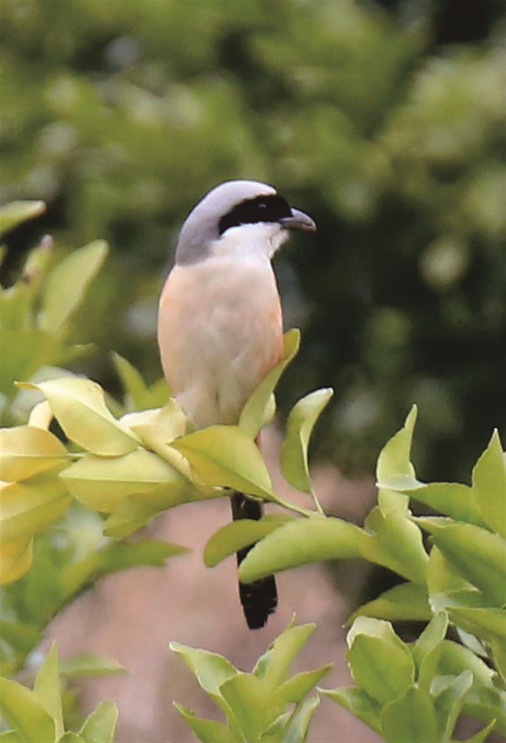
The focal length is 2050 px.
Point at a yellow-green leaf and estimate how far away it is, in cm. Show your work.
Location: (119, 478)
Edge pixels: (64, 481), (178, 474)
Size in the image = sqrt((178 - 64)^2 + (481 - 474)^2) = 114 px
True size: about 5.0 cm
Depth = focal length * true size / size in the image = 2050 * 5.0 / 114 = 89.9 cm
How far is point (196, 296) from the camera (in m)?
1.148
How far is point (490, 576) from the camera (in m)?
0.851
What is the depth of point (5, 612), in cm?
109.5
